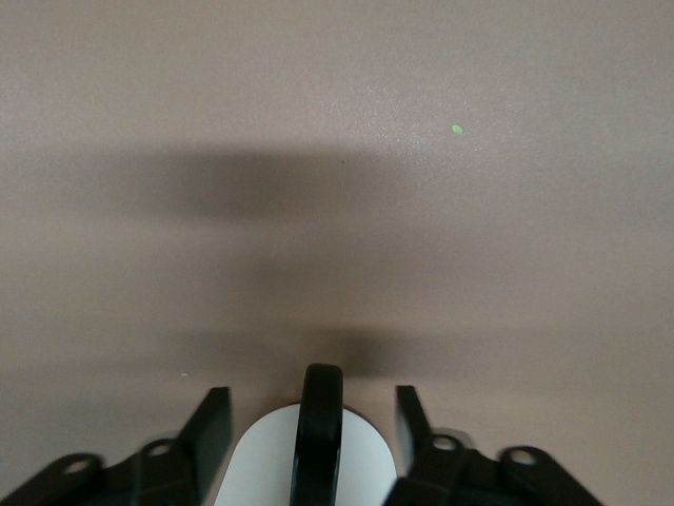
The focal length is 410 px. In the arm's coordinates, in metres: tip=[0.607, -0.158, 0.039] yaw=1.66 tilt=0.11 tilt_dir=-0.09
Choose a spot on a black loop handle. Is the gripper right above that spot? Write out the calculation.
Black loop handle: pixel (319, 431)
Spot straight below the gripper: (312, 403)
Error right in the image ≈ 0.004 m
Error up in the image ≈ -0.003 m
Image right, in the arm's axes = (cos(yaw), sin(yaw)) = (cos(1.66), sin(1.66)) = (-0.089, 0.996)
Image up, in the arm's axes = (-sin(yaw), cos(yaw)) = (-0.996, -0.089)
Move = error right * image right + error up * image up = 0.004 * (-0.089, 0.996) + (-0.003) * (-0.996, -0.089) = (0.003, 0.004) m
Goal = tip + move = (0.607, -0.158) + (0.003, 0.004) = (0.610, -0.154) m
Distance to move = sqrt(0.003^2 + 0.004^2) = 0.005 m
Lined up (within 0.02 m)? 0.005 < 0.02, so yes
